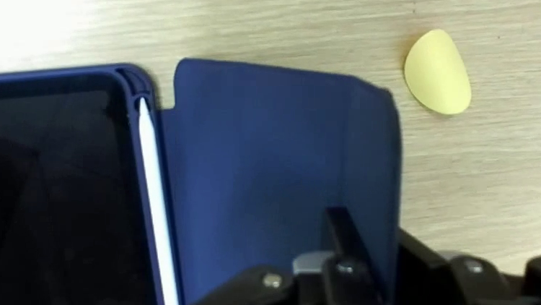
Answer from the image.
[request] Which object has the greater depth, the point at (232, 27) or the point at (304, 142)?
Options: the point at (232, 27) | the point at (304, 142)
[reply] the point at (232, 27)
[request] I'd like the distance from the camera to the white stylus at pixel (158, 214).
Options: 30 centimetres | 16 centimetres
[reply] 30 centimetres
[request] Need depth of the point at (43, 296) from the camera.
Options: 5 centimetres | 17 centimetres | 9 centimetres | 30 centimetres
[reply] 30 centimetres
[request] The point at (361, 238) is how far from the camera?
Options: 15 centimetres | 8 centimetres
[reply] 15 centimetres
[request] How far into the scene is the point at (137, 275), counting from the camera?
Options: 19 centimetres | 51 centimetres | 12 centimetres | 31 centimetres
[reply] 31 centimetres
